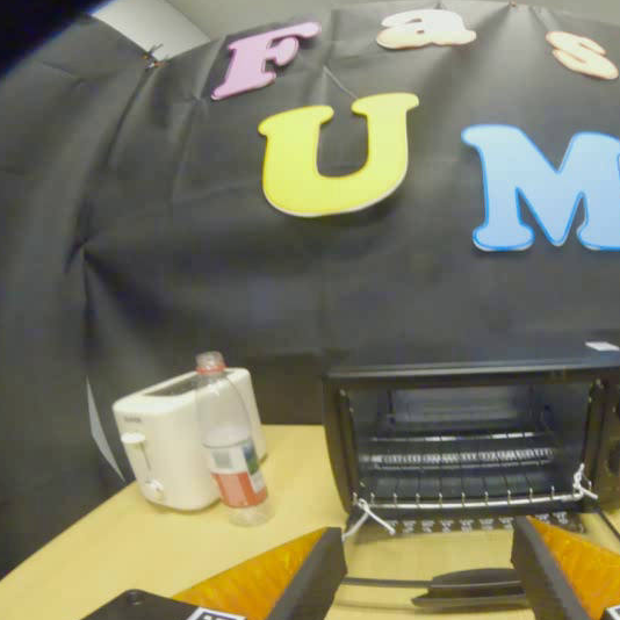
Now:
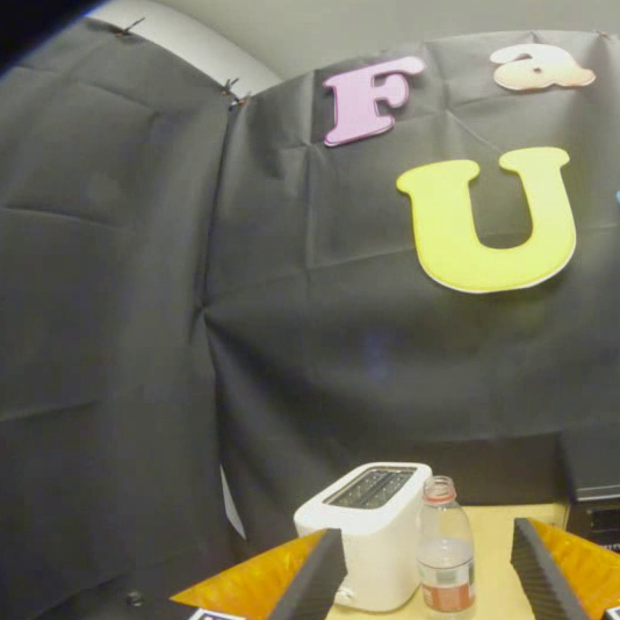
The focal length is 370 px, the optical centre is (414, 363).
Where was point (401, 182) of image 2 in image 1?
[262, 126]
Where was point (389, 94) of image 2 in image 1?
[279, 54]
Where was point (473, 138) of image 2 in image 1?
[337, 88]
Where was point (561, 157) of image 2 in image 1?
[411, 101]
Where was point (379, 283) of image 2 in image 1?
[229, 213]
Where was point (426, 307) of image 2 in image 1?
[267, 232]
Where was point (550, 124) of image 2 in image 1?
[414, 76]
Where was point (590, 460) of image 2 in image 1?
[368, 354]
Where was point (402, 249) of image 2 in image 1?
[252, 182]
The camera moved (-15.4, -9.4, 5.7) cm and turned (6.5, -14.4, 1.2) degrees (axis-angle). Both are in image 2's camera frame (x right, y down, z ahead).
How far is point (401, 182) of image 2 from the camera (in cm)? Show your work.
In image 1: (262, 126)
Lens distortion: too large to triangulate
Depth by eye ≈ 71.7 cm
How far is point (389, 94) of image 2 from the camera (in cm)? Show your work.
In image 1: (279, 54)
Lens distortion: too large to triangulate
Depth by eye ≈ 76.4 cm
